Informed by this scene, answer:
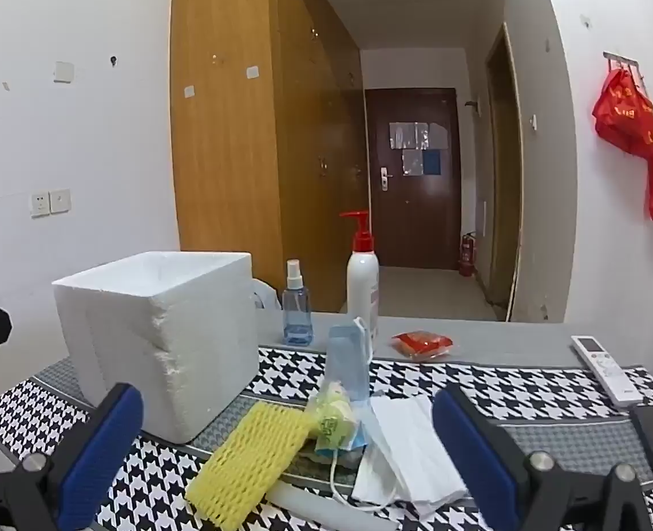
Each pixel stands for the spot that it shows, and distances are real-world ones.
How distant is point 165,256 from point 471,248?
361.1 cm

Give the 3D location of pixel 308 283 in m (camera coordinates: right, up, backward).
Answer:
(-0.099, -0.099, -1.965)

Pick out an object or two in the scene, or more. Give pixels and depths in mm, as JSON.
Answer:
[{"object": "red packet", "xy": [420, 343], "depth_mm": 469}, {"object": "small green-yellow packet", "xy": [332, 414], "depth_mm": 261}, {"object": "white foam strip", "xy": [332, 516], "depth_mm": 212}, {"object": "blue mask pack", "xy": [346, 360], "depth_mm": 338}, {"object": "white pump bottle", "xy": [361, 276], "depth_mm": 448}, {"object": "blue spray bottle", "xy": [296, 306], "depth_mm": 517}]

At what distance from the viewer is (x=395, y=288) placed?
3215 millimetres

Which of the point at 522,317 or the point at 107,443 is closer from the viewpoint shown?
the point at 107,443

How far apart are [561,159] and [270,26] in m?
1.418

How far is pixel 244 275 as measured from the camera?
39.5 centimetres

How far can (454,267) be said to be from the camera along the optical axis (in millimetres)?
3837

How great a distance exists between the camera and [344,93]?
2753mm

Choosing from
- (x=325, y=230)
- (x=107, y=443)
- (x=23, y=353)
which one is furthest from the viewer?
(x=325, y=230)

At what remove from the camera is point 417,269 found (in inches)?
153.05

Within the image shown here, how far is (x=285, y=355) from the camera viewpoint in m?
0.493

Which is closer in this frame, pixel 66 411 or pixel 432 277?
pixel 66 411

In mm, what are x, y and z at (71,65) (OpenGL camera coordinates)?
(-971, 828, -944)

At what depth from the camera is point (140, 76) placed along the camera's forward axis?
132.6 cm

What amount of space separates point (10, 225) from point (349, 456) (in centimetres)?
122.9

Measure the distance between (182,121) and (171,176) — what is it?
0.966 feet

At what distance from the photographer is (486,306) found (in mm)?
2705
